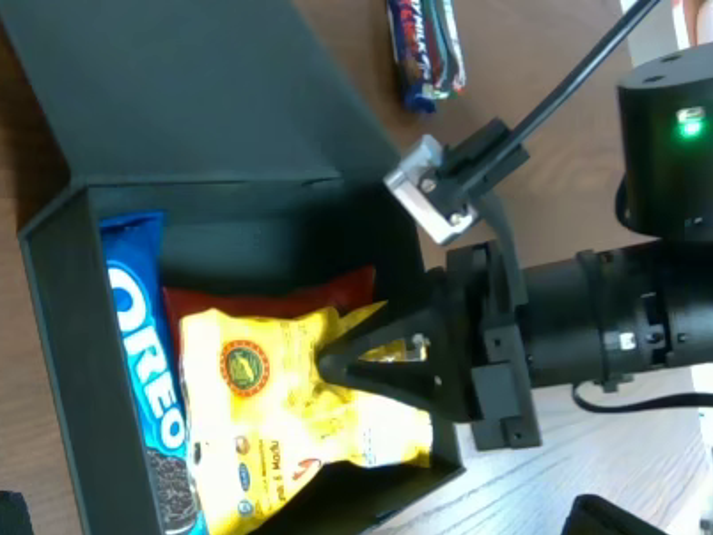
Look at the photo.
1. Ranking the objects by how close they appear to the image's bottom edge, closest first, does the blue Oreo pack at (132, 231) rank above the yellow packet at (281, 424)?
no
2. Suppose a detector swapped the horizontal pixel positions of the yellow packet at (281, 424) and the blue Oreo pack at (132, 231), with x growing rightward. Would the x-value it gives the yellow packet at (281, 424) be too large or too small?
too small
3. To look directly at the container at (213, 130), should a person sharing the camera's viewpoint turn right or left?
left
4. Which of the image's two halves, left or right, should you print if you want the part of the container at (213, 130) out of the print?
right
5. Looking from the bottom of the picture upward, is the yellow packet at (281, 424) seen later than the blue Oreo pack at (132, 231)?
no
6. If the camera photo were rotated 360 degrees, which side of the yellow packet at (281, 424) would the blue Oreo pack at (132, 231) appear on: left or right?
left
